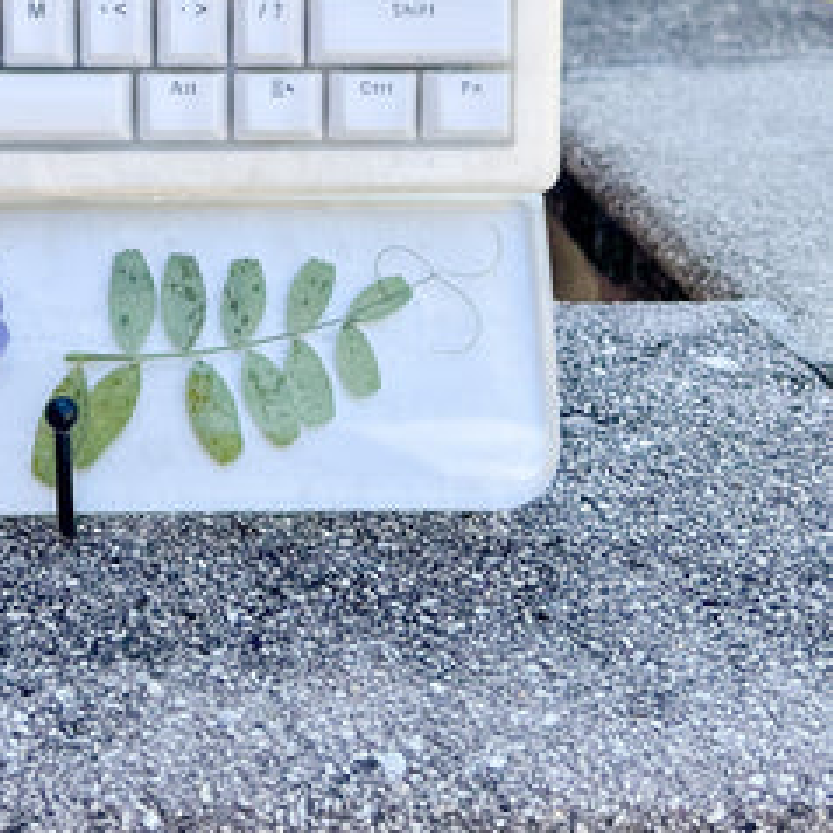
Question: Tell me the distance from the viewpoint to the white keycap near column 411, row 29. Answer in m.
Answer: Maybe 0.493 meters.

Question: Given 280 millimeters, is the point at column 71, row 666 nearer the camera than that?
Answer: No

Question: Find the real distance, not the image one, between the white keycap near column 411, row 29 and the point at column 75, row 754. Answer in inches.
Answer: About 7.6 inches apart.

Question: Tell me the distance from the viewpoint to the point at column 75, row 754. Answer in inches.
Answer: It's roughly 17.2 inches from the lens.

